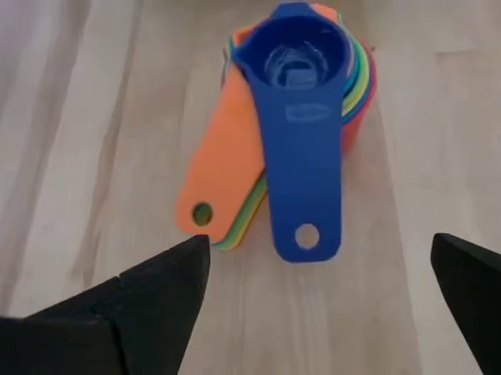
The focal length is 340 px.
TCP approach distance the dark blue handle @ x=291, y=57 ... 97 millimetres
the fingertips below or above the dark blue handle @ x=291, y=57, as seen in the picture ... below
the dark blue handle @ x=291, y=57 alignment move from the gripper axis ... left 8 millimetres / up 59 millimetres
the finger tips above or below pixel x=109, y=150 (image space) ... below
